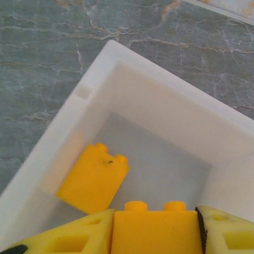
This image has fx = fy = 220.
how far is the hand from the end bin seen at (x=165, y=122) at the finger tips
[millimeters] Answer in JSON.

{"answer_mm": 81}

